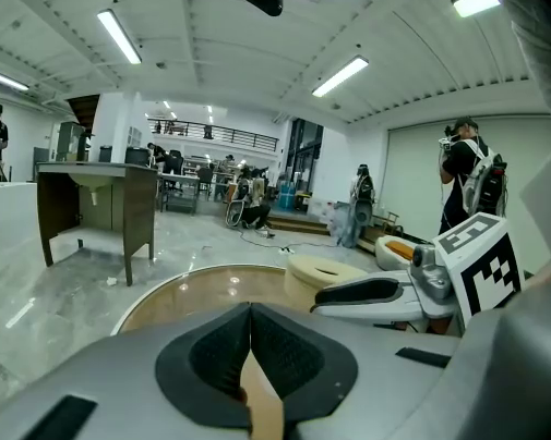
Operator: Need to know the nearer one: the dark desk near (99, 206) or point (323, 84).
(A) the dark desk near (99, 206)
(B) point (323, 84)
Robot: (A)
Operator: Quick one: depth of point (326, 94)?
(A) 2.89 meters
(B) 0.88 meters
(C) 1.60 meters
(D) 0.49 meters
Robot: (A)
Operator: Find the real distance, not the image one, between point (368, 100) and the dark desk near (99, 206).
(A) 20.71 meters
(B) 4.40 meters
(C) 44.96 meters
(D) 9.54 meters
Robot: (B)
